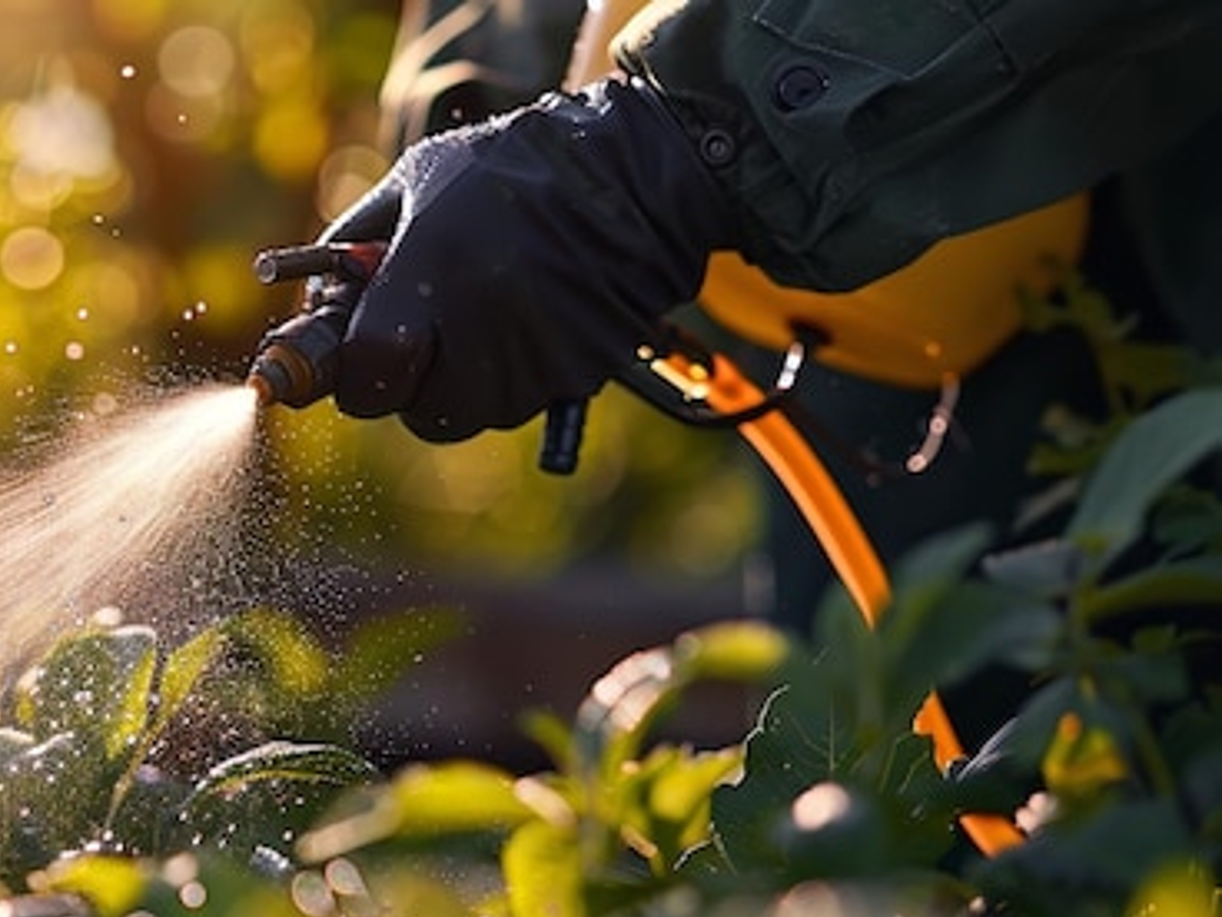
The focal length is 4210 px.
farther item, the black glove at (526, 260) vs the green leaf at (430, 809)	the black glove
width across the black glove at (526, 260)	0.10 m
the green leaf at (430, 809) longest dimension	0.07 m
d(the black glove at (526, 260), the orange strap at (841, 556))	0.27 m
